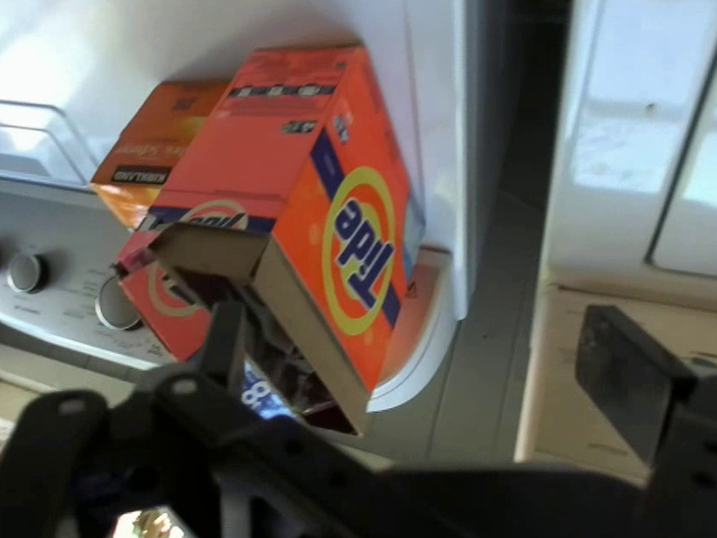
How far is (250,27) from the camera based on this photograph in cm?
47.7

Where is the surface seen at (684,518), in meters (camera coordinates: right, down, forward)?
(0.039, 0.030, 0.080)

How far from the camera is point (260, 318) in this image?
38.3 centimetres

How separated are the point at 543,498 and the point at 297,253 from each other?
315mm

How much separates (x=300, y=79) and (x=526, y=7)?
0.29 m

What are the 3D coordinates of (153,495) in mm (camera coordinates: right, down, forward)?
(-38, 42, 112)

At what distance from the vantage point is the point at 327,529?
7.8 centimetres

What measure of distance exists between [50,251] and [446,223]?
1.632ft

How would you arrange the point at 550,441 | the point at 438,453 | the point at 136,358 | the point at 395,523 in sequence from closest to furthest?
the point at 395,523 → the point at 550,441 → the point at 136,358 → the point at 438,453

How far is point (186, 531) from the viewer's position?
10.8 centimetres

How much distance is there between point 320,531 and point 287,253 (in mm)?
313

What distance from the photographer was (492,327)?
0.98 m

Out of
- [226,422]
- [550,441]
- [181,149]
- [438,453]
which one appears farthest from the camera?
[438,453]

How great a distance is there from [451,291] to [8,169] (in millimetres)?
589

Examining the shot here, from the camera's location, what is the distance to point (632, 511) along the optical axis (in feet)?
0.27

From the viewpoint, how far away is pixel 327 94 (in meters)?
0.43

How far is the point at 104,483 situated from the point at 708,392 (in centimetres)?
11.0

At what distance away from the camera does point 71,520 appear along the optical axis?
0.270ft

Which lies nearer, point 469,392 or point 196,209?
point 196,209

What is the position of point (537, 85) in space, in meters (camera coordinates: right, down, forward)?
(0.216, -0.225, 0.786)

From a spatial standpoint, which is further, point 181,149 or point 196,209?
point 181,149

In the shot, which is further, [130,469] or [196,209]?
[196,209]

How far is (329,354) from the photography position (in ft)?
1.47
